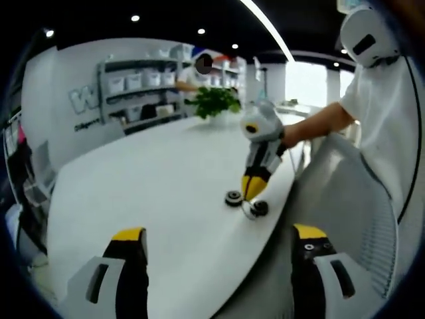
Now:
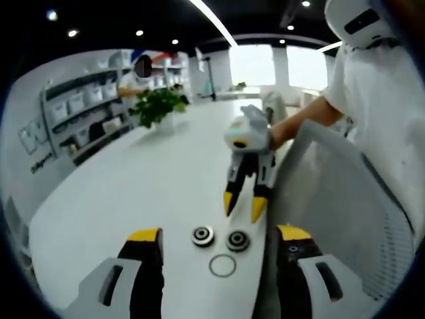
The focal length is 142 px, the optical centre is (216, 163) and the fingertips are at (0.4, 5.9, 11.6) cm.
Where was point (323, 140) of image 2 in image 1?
[339, 148]
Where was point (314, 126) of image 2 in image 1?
[335, 136]
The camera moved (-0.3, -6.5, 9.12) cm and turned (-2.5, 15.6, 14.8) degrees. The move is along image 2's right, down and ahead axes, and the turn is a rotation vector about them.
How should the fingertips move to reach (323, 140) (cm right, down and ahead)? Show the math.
Match in image 1: (339, 148)
Lens distortion: too large to triangulate
Depth by eye ≈ 19.4 cm
Right of the camera ≈ 18.8 cm
Down from the camera ≈ -3.9 cm
Offset = (right, down, depth) − fingertips = (18.8, -3.9, 19.4) − (0.4, 5.9, 11.6) = (18.4, -9.8, 7.8) cm
Is that point where the fingertips would close? no
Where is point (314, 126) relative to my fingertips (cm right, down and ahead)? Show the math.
Match in image 1: (335, 136)
Lens distortion: too large to triangulate
Depth by eye ≈ 21.8 cm
Right of the camera ≈ 18.8 cm
Down from the camera ≈ -7.0 cm
Offset = (right, down, depth) − fingertips = (18.8, -7.0, 21.8) − (0.4, 5.9, 11.6) = (18.4, -12.9, 10.2) cm
Is that point where the fingertips would close? no
